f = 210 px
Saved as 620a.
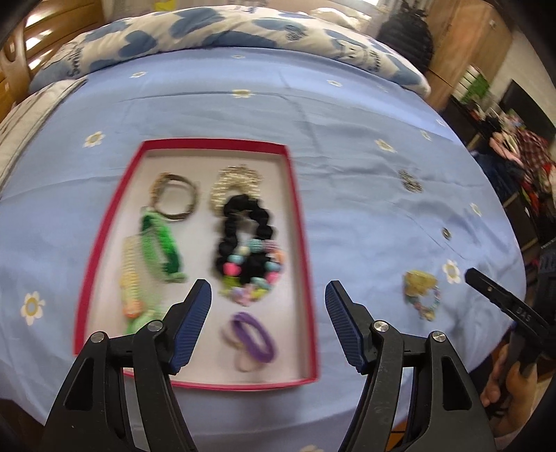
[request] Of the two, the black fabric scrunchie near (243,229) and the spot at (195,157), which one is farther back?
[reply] the spot at (195,157)
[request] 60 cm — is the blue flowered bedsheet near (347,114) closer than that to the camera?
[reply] yes
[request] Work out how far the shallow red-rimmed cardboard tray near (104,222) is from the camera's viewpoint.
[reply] 17.9 cm
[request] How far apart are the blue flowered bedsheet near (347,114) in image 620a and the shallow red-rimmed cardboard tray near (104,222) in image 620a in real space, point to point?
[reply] 51.5 cm
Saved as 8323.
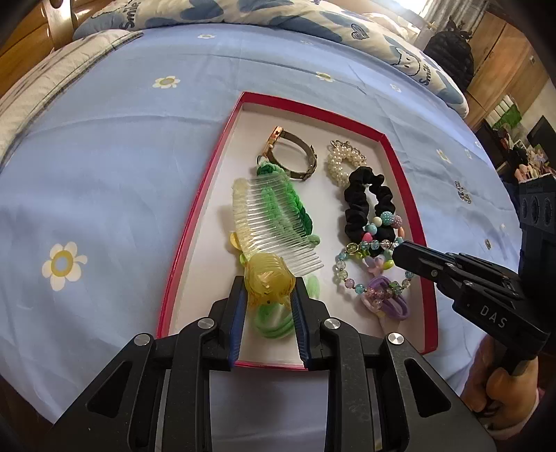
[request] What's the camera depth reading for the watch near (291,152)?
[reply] 22.9 cm
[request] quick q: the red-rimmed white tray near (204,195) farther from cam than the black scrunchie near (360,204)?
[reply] no
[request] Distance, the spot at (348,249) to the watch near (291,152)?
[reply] 12.4 cm
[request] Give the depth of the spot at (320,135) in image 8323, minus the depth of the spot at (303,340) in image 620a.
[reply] 8.7 cm
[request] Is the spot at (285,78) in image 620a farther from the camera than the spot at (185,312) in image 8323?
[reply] yes
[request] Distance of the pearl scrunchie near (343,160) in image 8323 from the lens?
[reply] 24.1 cm
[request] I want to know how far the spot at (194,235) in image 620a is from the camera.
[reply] 22.0 cm
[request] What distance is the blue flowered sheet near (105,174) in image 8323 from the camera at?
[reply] 16.5 cm
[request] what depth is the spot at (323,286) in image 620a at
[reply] 21.5 cm
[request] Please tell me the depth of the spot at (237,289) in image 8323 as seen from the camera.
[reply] 10.6 cm
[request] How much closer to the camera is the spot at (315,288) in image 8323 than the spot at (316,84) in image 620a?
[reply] 35.2 cm
